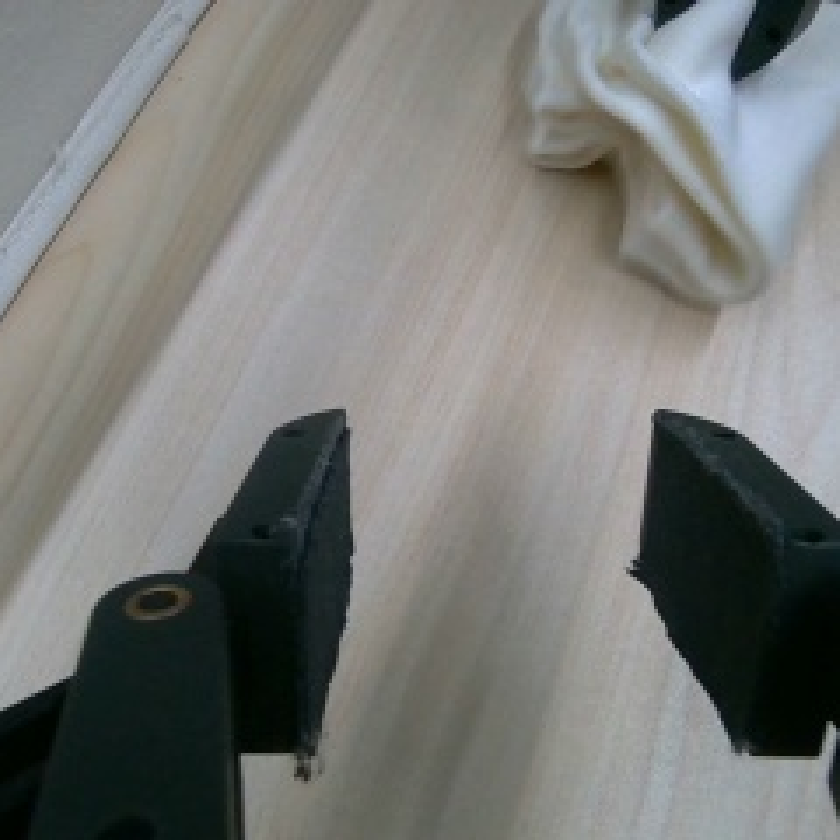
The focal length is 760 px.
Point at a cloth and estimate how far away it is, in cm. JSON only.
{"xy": [708, 141], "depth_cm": 15.7}
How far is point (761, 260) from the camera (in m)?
0.166
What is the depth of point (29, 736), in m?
0.063
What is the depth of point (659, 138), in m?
0.160
